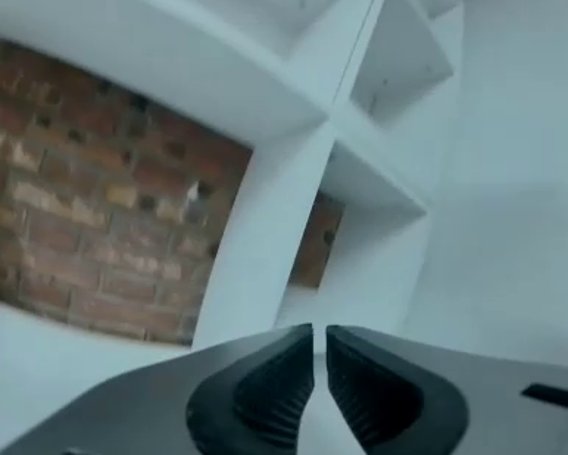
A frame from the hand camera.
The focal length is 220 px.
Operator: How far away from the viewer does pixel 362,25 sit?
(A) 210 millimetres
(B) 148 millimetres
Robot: (A) 210 millimetres
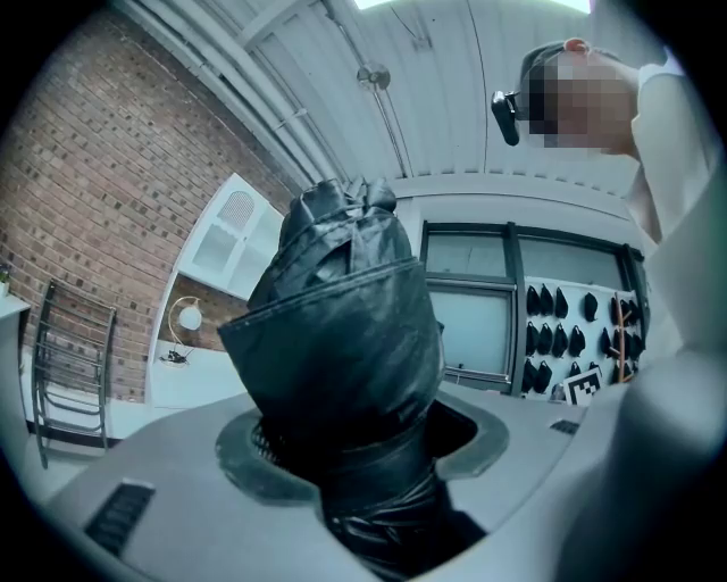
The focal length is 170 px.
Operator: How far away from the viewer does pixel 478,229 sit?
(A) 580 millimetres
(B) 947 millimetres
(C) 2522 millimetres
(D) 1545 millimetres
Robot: (D) 1545 millimetres
